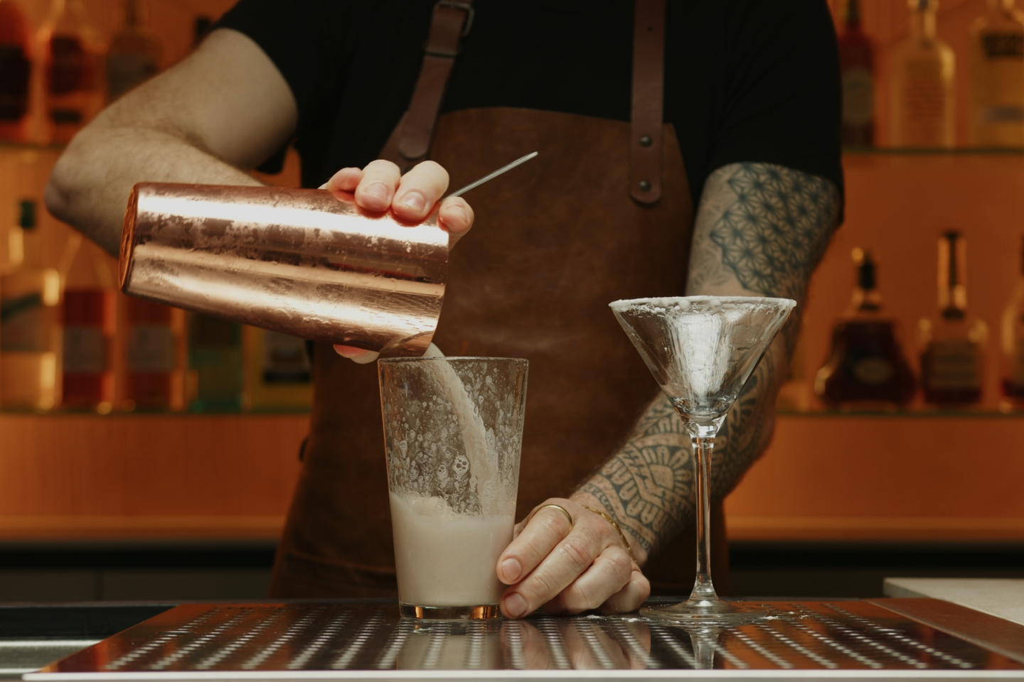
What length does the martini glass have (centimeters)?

Somewhere around 17.4 cm.

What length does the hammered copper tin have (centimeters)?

Somewhere around 16.7 cm.

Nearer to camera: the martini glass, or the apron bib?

the martini glass

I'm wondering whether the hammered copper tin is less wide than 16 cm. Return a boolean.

true

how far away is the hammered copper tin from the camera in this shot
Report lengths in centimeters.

That's 86.2 cm.

